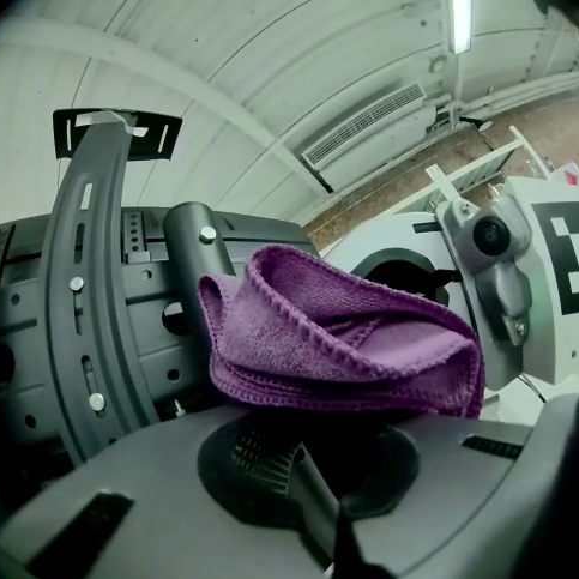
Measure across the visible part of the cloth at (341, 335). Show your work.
Actual size ~ 5.3 cm
Opposite edges: (337, 409), (345, 272)
Apparent size = sqrt((345 - 337)**2 + (409 - 272)**2) = 137 px
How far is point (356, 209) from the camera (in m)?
2.00
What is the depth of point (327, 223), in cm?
221.0
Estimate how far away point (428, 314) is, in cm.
6.7
